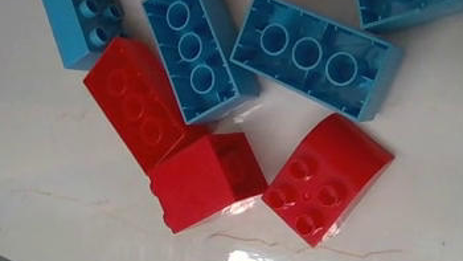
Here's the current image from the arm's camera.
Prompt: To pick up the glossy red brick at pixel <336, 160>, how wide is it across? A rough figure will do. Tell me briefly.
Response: It's about 3 cm across.

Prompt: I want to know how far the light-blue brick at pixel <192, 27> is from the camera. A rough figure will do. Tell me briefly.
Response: 24 cm, roughly.

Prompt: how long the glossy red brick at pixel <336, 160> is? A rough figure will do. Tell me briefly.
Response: Somewhere around 5 cm.

